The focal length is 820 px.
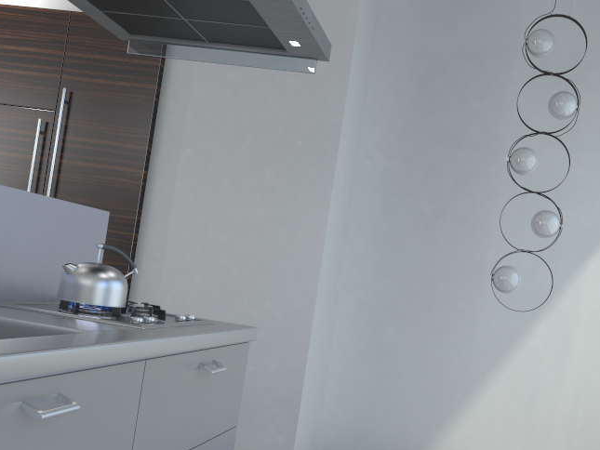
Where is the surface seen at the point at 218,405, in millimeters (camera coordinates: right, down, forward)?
(-309, 684, 3110)

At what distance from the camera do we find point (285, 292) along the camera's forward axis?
4.66 metres

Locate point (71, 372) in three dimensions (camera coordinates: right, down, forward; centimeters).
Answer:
(-53, 35, 195)

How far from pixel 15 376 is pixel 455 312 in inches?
156

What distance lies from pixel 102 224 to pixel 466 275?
260cm

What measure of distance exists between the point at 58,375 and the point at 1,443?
0.23 metres

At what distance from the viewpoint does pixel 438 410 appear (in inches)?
207

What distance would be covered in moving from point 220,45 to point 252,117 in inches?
53.4

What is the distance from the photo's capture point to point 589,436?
5039mm

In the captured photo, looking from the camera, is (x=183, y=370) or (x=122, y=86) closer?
(x=183, y=370)

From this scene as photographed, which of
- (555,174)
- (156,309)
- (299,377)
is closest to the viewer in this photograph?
(156,309)

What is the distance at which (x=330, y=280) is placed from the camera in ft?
16.3

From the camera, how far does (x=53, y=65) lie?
197 inches

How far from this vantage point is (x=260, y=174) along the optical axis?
4748 mm

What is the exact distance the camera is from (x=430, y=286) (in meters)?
5.34

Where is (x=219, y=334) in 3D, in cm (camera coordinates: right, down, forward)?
(-29, 39, 292)

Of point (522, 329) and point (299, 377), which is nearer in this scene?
point (299, 377)

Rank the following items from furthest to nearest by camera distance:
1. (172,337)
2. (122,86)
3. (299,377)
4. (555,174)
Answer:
1. (555,174)
2. (122,86)
3. (299,377)
4. (172,337)

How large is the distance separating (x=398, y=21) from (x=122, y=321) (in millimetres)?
3521

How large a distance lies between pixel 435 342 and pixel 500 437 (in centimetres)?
73

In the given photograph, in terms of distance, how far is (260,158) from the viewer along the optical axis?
4757mm

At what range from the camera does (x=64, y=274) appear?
8.97 ft

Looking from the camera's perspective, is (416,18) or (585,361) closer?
(585,361)
